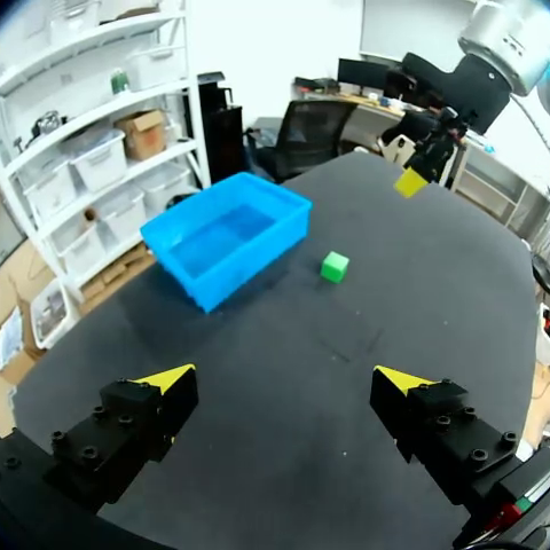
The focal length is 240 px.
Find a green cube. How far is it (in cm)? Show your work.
Pixel: (334, 269)
Edge pixels: (328, 280), (340, 254)
Apparent size = sqrt((340 - 328)^2 + (280 - 254)^2) = 29 px
Actual size ≈ 4.3 cm
Depth = focal length * actual size / apparent size = 240 * 4.3 / 29 = 35.6 cm
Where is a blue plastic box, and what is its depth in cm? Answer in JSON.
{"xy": [226, 232], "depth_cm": 41.9}
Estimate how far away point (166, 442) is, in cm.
6.8
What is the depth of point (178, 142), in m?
1.194
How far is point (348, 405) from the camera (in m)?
0.245
